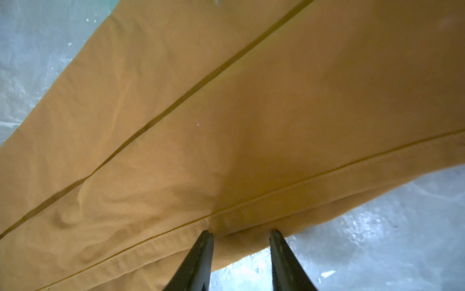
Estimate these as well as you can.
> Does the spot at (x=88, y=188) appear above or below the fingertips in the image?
above
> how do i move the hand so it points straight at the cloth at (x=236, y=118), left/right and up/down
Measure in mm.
1 left and 56 up
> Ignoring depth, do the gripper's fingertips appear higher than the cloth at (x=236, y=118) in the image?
no
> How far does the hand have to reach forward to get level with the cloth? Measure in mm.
38
